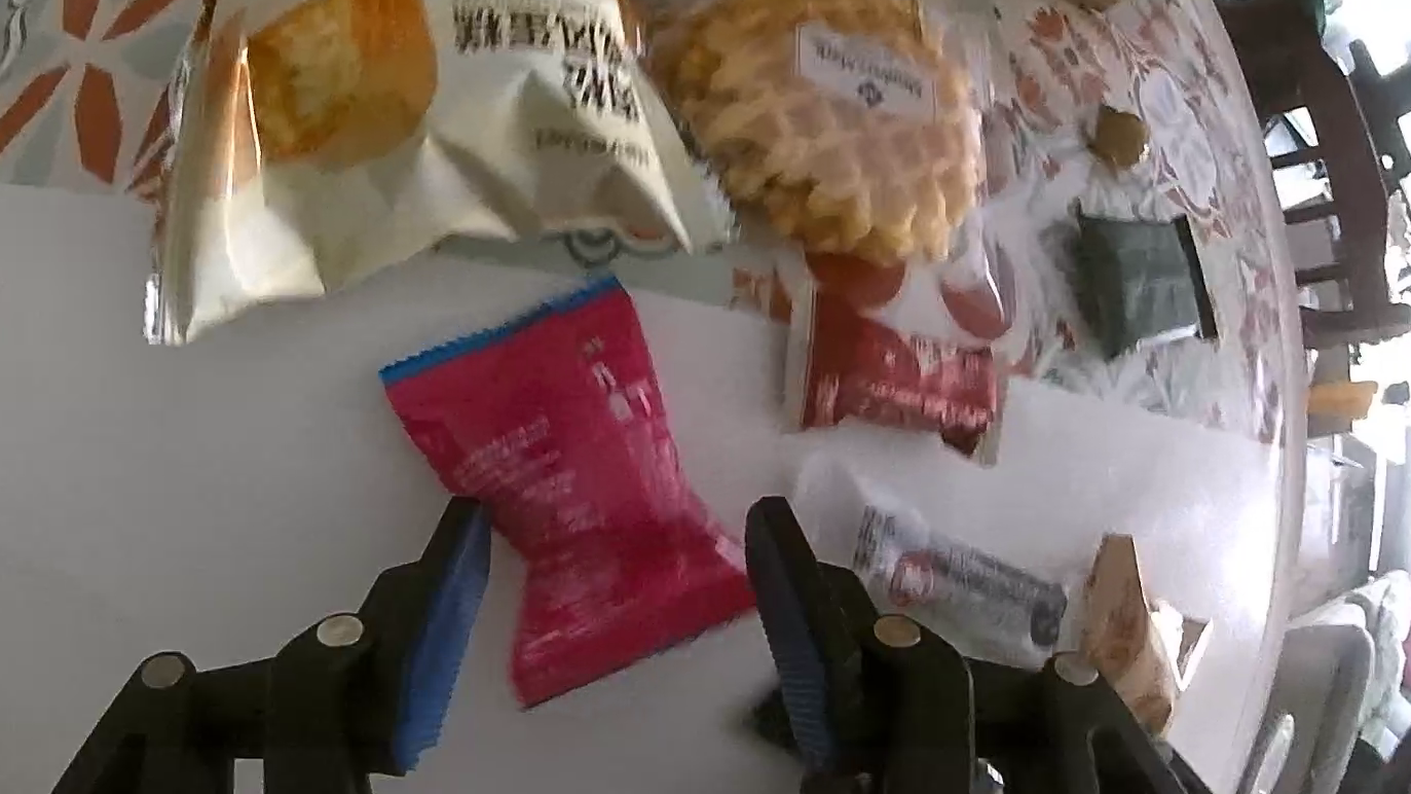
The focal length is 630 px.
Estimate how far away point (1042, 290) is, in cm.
16.9
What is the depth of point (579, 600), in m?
0.12
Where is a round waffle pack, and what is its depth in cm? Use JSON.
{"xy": [827, 101], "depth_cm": 13.5}
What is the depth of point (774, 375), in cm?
15.0
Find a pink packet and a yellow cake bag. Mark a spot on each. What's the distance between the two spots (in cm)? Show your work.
Pink packet: pixel (535, 417), depth ≈ 12.2 cm
Yellow cake bag: pixel (394, 87), depth ≈ 9.8 cm
Gap in the image plane ≈ 6.3 cm
Depth gap = 12.2 - 9.8 = 2.4 cm
Straight-line distance = √(gap in the image plane² + depth gap²) = √(6.3² + 2.4²) = 6.7 cm
